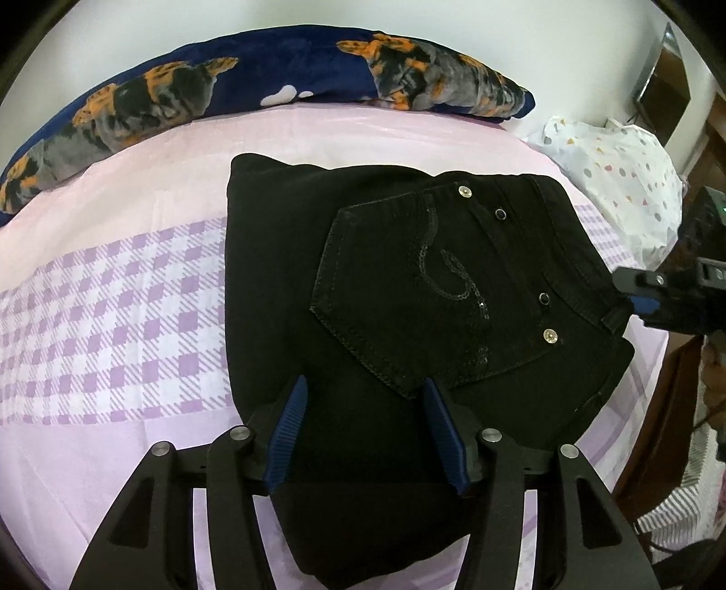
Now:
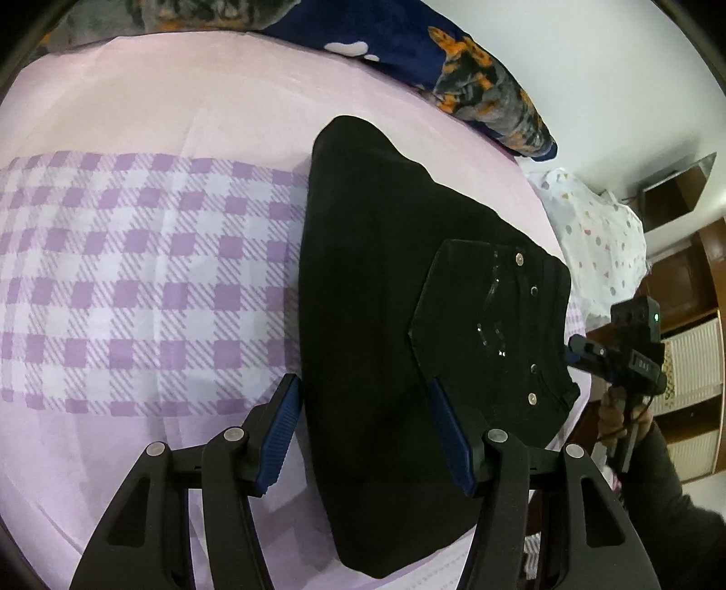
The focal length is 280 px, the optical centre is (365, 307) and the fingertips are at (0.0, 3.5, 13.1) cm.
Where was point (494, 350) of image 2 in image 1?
[458, 295]
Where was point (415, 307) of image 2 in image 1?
[313, 284]
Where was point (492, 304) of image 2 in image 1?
[436, 246]
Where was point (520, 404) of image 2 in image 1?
[532, 345]
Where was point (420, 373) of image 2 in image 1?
[340, 343]
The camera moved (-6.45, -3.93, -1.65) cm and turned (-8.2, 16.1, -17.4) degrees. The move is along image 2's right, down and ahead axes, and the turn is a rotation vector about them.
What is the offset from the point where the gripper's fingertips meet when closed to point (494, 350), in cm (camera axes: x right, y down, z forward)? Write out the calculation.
Match in image 1: (458, 295)
Lens distortion: small
Corrected for the turn = (458, 295) rotated by (8.2, -16.1, 17.4) degrees = (383, 272)
Shift in x = 383 − 494 = -111 px
Pixels from centre = 383 − 365 = 18 px
Depth = (focal length × move right − pixels from centre × move ahead) ÷ shift = (280 × (-6.45) − 18 × (-1.65)) ÷ (-111) = (-1806 − (-29.7)) ÷ (-111) = -1776.3 ÷ (-111) = 16.0 cm
Right of the camera ≈ 8.1 cm
Down from the camera ≈ 2.7 cm
Offset = (right, down, depth) − fingertips = (8.1, 2.7, 16.0) − (0.0, 3.5, 13.1) = (8.1, -0.8, 2.9) cm
If I closed now, would that point be between the fingertips? no
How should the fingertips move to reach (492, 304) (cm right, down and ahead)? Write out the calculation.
Match in image 1: (436, 246)
Lens distortion: small
Corrected for the turn = (436, 246) rotated by (8.2, -16.1, 17.4) degrees = (379, 219)
Shift in x = 379 − 492 = -113 px
Pixels from centre = 379 − 365 = 14 px
Depth = (focal length × move right − pixels from centre × move ahead) ÷ shift = (280 × (-6.45) − 14 × (-1.65)) ÷ (-113) = (-1806 − (-23.1)) ÷ (-113) = -1782.9 ÷ (-113) = 15.8 cm
Right of the camera ≈ 7.8 cm
Down from the camera ≈ -0.2 cm
Offset = (right, down, depth) − fingertips = (7.8, -0.2, 15.8) − (0.0, 3.5, 13.1) = (7.8, -3.7, 2.7) cm
If I closed now, would that point be between the fingertips? no
